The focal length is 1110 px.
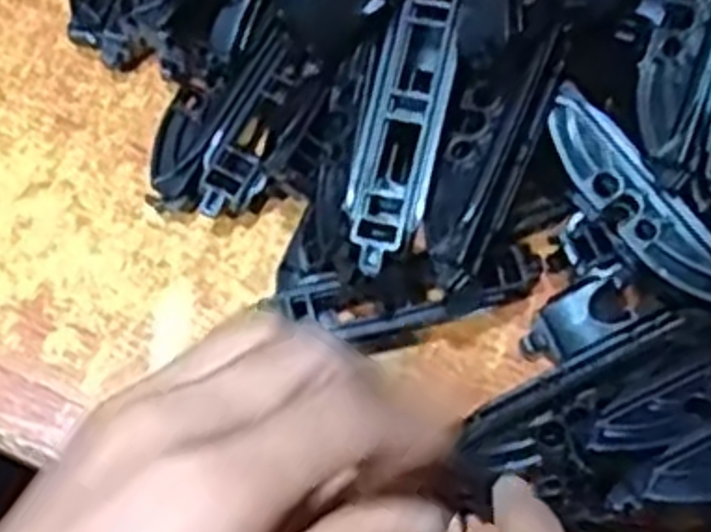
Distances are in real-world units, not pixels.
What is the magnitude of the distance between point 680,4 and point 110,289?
177 millimetres

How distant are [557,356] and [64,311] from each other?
143mm

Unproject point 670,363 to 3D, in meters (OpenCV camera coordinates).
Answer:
(0.082, 0.025, 0.289)

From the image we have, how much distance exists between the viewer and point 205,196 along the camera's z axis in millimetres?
321

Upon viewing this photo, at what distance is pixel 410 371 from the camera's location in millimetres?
323

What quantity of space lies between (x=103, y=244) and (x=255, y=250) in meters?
0.05

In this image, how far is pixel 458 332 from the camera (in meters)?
0.33

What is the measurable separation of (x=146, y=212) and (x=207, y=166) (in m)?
0.03

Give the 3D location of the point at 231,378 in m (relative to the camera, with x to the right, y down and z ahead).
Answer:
(-0.027, 0.025, 0.244)

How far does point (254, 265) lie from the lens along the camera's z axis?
13.03 inches

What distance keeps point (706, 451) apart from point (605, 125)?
0.09 m

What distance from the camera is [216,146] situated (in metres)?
0.32

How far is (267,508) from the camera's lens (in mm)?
226

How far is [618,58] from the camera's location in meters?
0.31

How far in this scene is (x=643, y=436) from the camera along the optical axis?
0.28 m

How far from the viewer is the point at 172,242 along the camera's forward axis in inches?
13.06

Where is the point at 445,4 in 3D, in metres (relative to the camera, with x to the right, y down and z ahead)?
(0.024, -0.069, 0.294)
